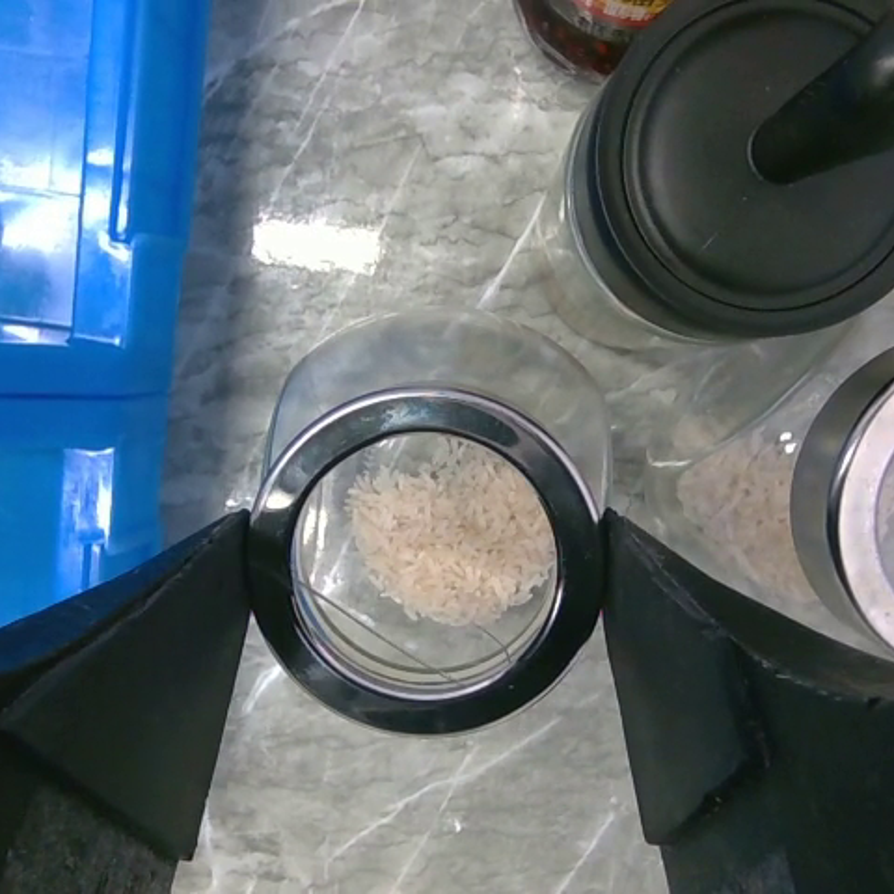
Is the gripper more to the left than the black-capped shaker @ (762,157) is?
yes

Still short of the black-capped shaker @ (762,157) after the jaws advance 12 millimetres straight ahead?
yes

